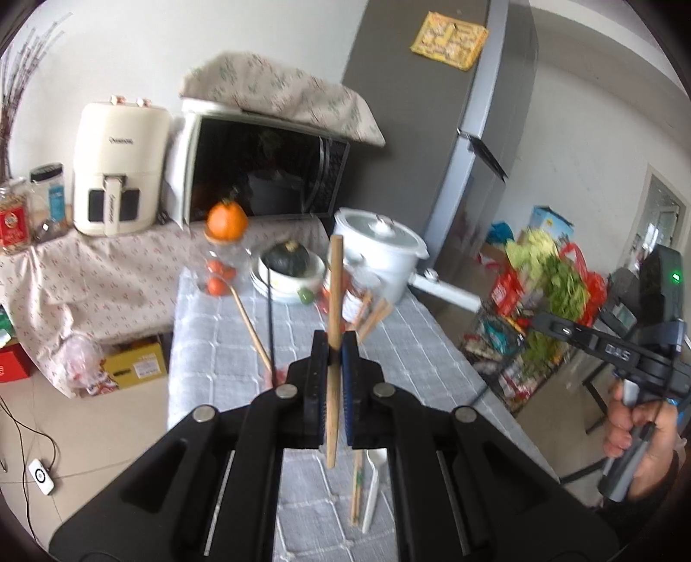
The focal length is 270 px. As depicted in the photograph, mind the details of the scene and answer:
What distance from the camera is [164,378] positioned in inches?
23.69

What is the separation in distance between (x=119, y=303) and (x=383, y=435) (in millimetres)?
671

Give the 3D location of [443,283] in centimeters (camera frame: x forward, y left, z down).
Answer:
(64.0, -28.0, 3.0)

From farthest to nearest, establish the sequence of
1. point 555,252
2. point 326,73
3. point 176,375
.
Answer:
point 326,73 → point 555,252 → point 176,375

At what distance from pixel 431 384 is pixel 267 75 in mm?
716

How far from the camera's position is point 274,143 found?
0.561 meters

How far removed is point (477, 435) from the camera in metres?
0.053

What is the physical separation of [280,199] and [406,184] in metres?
0.409

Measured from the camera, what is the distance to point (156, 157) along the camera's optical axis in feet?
1.485

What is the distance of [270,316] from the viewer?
0.513 m

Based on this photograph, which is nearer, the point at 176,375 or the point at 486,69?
the point at 176,375

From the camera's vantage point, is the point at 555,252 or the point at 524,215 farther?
the point at 524,215

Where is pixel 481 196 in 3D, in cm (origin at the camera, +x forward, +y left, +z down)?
(88.1, -56.8, -29.3)

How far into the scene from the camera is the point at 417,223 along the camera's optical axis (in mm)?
808

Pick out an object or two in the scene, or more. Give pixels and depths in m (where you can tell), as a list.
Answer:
- grey checked table (414, 346): 0.562 m
- white spoon (372, 488): 0.263 m
- wooden chopstick (333, 302)

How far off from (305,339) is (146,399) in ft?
1.642

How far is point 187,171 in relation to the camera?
0.459 meters

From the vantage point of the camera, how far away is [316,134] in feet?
2.036
